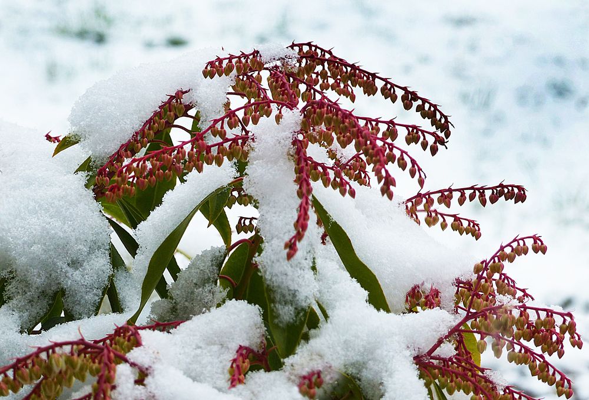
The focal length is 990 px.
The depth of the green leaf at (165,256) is 44.2cm.
